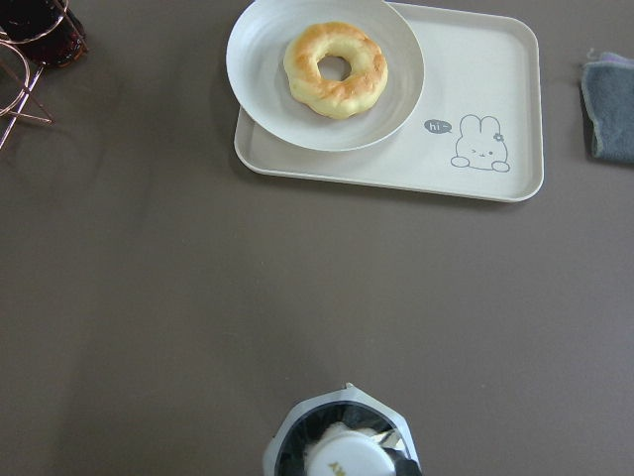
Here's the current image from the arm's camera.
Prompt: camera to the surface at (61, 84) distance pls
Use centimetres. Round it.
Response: about 48 cm

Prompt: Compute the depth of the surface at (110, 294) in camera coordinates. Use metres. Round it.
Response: about 0.42 m

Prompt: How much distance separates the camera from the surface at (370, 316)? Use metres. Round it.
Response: about 0.42 m

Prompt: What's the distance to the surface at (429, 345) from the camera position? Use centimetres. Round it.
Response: about 41 cm

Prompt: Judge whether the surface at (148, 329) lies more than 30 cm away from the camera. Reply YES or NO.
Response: YES

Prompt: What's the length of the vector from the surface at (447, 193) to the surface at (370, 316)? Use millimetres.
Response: about 141 mm

